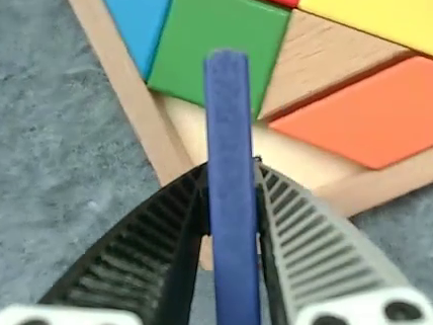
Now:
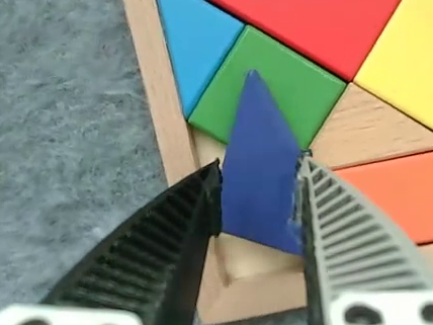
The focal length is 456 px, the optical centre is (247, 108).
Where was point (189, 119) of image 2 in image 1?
[148, 83]
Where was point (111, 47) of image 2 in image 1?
[62, 25]
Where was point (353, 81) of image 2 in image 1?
[297, 7]
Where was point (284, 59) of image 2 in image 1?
[226, 1]
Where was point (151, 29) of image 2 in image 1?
[90, 0]
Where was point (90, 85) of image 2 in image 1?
[52, 67]
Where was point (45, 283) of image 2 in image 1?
[60, 262]
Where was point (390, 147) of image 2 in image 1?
[349, 67]
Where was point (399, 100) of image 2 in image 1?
[350, 18]
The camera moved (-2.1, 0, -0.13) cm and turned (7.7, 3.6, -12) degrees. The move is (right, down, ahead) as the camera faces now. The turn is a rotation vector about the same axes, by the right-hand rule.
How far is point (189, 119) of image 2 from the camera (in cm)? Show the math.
Same point in image 1: (148, 83)
Lens distortion: small
With the camera's turn undone = (148, 83) rotated by (-7.7, -3.6, 12) degrees = (119, 121)
Shift in x = 119 − 189 = -70 px
Pixels from centre = 119 − 247 = -128 px
Depth = (focal length × move right − pixels from centre × move ahead) / shift = (456 × (-2.1) − (-128) × (-0.13)) / (-70) = (-957.6 − 16.64) / (-70) = -974.24 / (-70) = 13.9 cm
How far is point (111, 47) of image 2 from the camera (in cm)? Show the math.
Same point in image 1: (62, 25)
Lens distortion: small
With the camera's turn undone = (62, 25) rotated by (-7.7, -3.6, 12) degrees = (48, 46)
Shift in x = 48 − 111 = -63 px
Pixels from centre = 48 − 247 = -199 px
Depth = (focal length × move right − pixels from centre × move ahead) / shift = (456 × (-2.1) − (-199) × (-0.13)) / (-63) = (-957.6 − 25.87) / (-63) = -983.47 / (-63) = 15.6 cm
